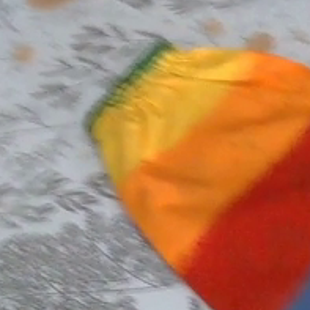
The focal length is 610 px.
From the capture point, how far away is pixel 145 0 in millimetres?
472

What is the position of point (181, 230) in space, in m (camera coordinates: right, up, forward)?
(0.015, -0.042, 0.338)

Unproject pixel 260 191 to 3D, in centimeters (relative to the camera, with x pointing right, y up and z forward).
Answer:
(6.1, -2.1, 35.1)

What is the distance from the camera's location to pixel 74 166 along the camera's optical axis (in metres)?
0.388

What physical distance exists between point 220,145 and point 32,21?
0.632ft

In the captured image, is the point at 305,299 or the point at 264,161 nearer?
the point at 305,299

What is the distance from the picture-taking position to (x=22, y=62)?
17.72 inches

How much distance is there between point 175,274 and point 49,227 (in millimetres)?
83

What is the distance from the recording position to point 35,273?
34.7 cm

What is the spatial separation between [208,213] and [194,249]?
2.4 cm

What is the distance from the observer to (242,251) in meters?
0.328

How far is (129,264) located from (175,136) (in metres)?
0.088

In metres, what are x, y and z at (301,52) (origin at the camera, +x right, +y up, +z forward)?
(0.100, 0.069, 0.418)

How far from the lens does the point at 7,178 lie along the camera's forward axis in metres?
0.390

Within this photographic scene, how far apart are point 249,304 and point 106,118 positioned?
14.7 cm

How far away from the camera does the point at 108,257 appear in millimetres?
346

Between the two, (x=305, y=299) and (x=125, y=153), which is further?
(x=125, y=153)

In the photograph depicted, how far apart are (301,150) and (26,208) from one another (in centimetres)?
17.0

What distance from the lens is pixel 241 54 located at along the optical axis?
0.404 metres

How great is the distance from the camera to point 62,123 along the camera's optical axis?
1.347ft
